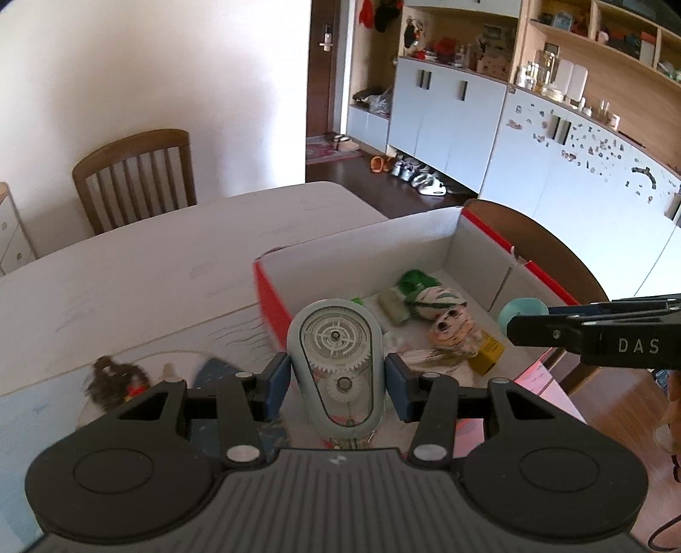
### What is the distance between the camera and the surface at x=485, y=227?
14.3 in.

### Camera distance of the surface at x=263, y=61?
38.3 in.

### Estimate the distance from the camera to the surface at x=158, y=371.
12.1 in.

